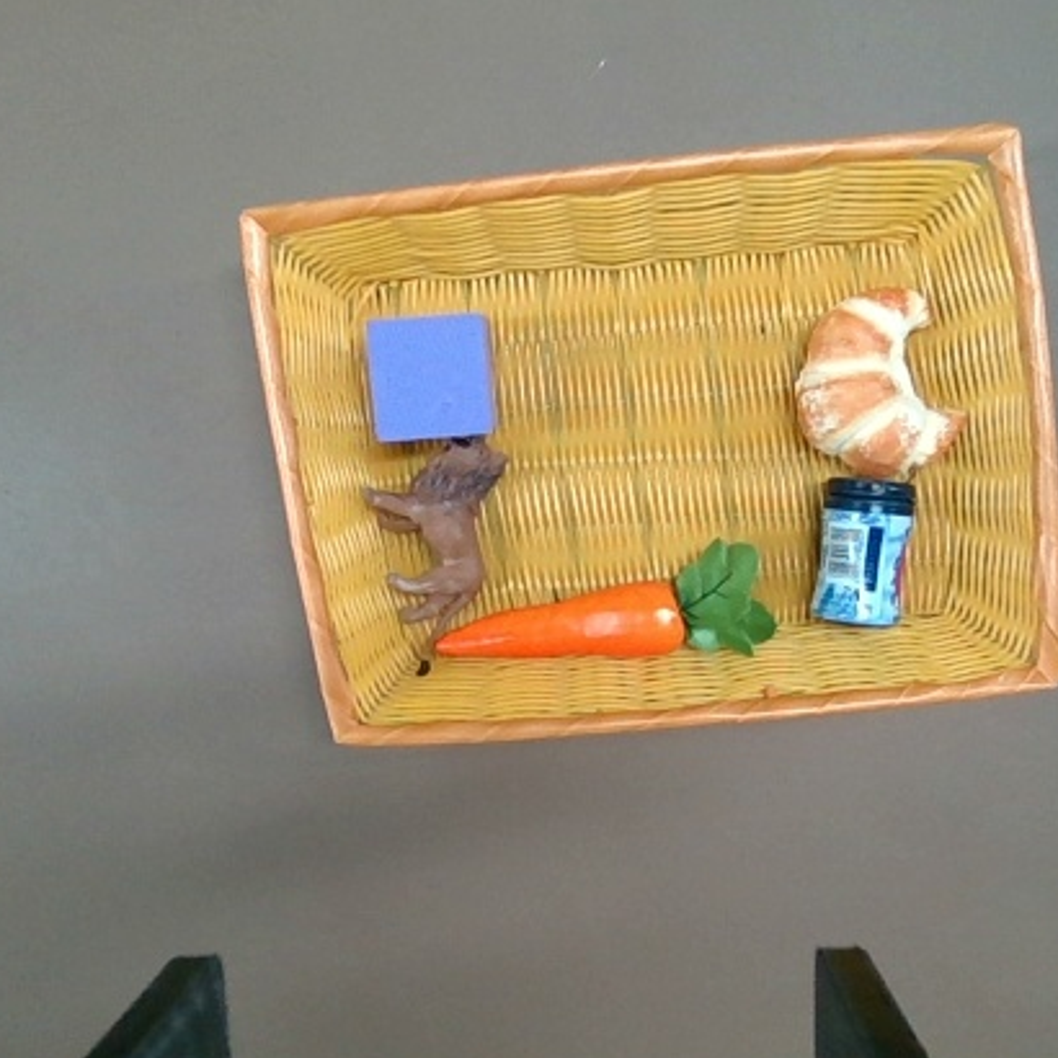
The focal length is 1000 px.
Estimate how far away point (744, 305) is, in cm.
55.5
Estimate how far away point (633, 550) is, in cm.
57.6
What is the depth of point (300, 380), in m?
0.519
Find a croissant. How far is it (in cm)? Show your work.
Location: (863, 416)
Edges: (842, 304), (901, 475)
Apparent size = √((901 − 842)² + (475 − 304)²) = 181 px
Actual size ≈ 9.5 cm
Depth = focal length × actual size ÷ apparent size = 1000 × 9.5 ÷ 181 = 52.5 cm
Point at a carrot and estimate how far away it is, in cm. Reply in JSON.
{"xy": [708, 610], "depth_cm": 55.0}
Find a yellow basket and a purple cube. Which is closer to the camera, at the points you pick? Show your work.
Yellow basket: pixel (651, 295), depth ≈ 55.7 cm
Purple cube: pixel (427, 359), depth ≈ 50.3 cm
Depths: 50.3 < 55.7
Closer: purple cube
